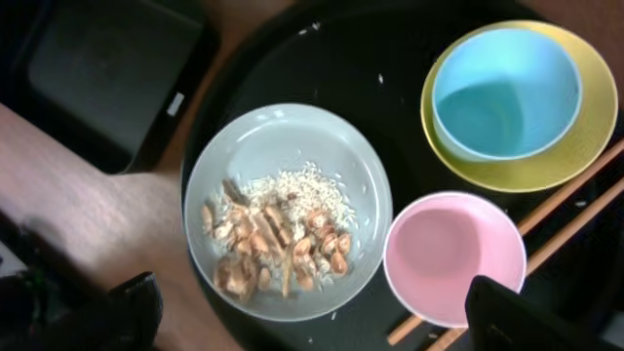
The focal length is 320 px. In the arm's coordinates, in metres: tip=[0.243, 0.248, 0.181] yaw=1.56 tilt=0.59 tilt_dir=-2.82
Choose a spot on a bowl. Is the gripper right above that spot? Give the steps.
Bowl: at (464, 223)
Spot straight below the gripper: (357, 240)
Gap right in the picture ≈ 0.079 m
Gap up in the picture ≈ 0.017 m
Picture right, in the arm's axes = (cos(yaw), sin(yaw)) = (cos(1.56), sin(1.56)) = (0.011, 1.000)
Picture up, in the arm's axes = (-sin(yaw), cos(yaw)) = (-1.000, 0.011)
Move = gap right × picture right + gap up × picture up = 0.079 × (0.011, 1.000) + 0.017 × (-1.000, 0.011) = (-0.016, 0.079) m
Target = tip + move = (0.243, 0.248) + (-0.016, 0.079) = (0.227, 0.327) m
Distance to move = √((-0.016)² + 0.079²) = 0.081 m
Lined up (within 0.02 m)? 0.081 ≥ 0.02, so no
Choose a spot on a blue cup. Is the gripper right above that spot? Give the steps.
Blue cup: at (508, 89)
Spot straight below the gripper: (357, 240)
Gap right in the picture ≈ 0.115 m
Gap up in the picture ≈ 0.114 m
Picture right, in the arm's axes = (cos(yaw), sin(yaw)) = (cos(1.56), sin(1.56)) = (0.011, 1.000)
Picture up, in the arm's axes = (-sin(yaw), cos(yaw)) = (-1.000, 0.011)
Move = gap right × picture right + gap up × picture up = 0.115 × (0.011, 1.000) + 0.114 × (-1.000, 0.011) = (-0.113, 0.116) m
Target = tip + move = (0.243, 0.248) + (-0.113, 0.116) = (0.130, 0.364) m
Distance to move = √((-0.113)² + 0.116²) = 0.162 m
Lined up (within 0.02 m)? 0.162 ≥ 0.02, so no
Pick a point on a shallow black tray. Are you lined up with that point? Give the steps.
Shallow black tray: at (299, 63)
Spot straight below the gripper: (357, 240)
Gap right in the picture ≈ -0.054 m
Gap up in the picture ≈ 0.169 m
Picture right, in the arm's axes = (cos(yaw), sin(yaw)) = (cos(1.56), sin(1.56)) = (0.011, 1.000)
Picture up, in the arm's axes = (-sin(yaw), cos(yaw)) = (-1.000, 0.011)
Move = gap right × picture right + gap up × picture up = -0.054 × (0.011, 1.000) + 0.169 × (-1.000, 0.011) = (-0.170, -0.052) m
Target = tip + move = (0.243, 0.248) + (-0.170, -0.052) = (0.073, 0.196) m
Distance to move = √((-0.170)² + (-0.052)²) = 0.178 m
Lined up (within 0.02 m)? 0.178 ≥ 0.02, so no
